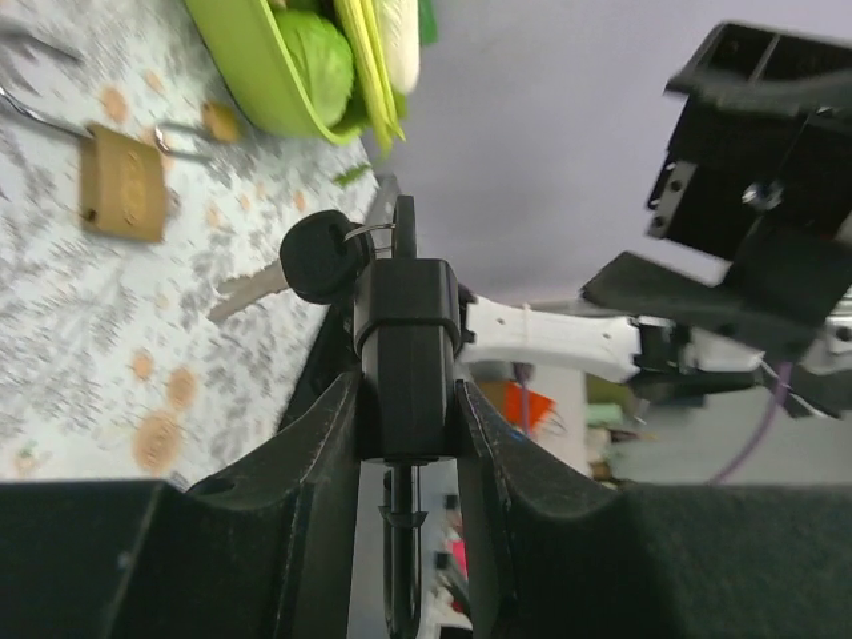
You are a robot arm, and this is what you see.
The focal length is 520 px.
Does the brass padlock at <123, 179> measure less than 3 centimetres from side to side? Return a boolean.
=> False
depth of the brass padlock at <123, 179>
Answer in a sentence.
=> The camera is 32.4 centimetres from the brass padlock at <123, 179>.
